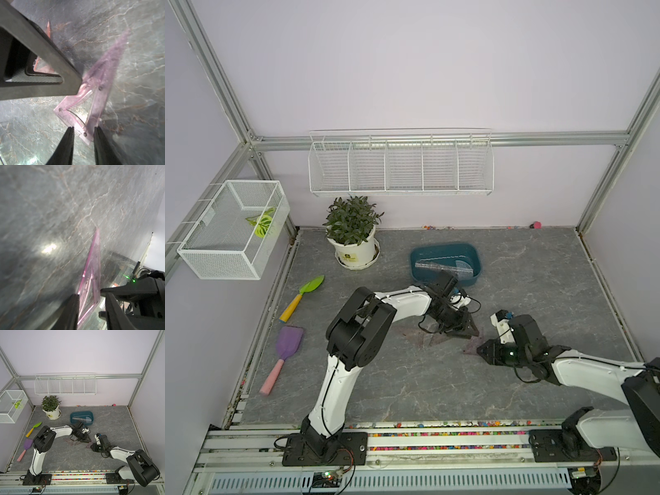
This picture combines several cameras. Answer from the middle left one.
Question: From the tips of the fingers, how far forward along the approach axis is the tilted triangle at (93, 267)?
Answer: 0.9 inches from the fingertips.

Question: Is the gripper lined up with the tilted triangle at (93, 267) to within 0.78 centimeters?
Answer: no

